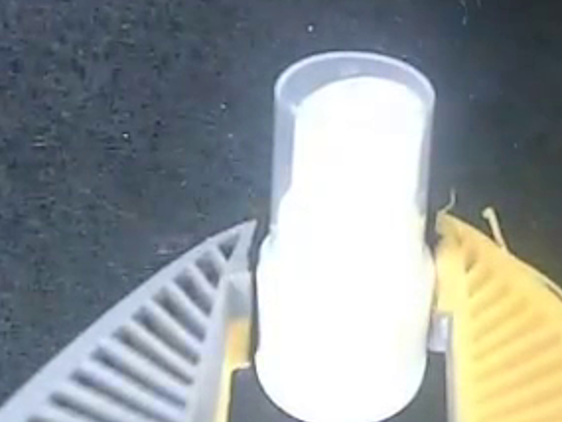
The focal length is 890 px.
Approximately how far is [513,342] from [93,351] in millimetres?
48

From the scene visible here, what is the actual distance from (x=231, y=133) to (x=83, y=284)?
52 mm

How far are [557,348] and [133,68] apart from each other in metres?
0.105

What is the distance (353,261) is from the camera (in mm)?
114

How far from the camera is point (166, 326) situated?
0.109 m

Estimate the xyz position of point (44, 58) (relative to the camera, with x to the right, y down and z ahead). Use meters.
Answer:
(-0.045, -0.029, 0.176)

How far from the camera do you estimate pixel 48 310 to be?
21.1cm

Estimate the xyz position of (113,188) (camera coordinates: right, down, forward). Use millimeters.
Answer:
(-34, -5, 192)

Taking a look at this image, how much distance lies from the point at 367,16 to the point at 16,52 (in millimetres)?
67

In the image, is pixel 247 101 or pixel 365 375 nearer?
pixel 365 375

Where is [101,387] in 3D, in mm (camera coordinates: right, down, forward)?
(-19, 18, 99)

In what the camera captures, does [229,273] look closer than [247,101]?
Yes

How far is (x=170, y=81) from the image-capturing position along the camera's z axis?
0.177 meters

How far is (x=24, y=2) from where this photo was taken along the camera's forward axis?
17.0 centimetres

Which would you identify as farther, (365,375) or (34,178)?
(34,178)

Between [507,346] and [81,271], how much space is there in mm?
121

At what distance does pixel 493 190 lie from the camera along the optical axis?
7.26 inches

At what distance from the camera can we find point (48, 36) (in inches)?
6.84

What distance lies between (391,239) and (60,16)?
0.292 feet

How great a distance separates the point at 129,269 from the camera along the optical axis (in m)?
0.203

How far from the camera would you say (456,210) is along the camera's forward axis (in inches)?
7.40
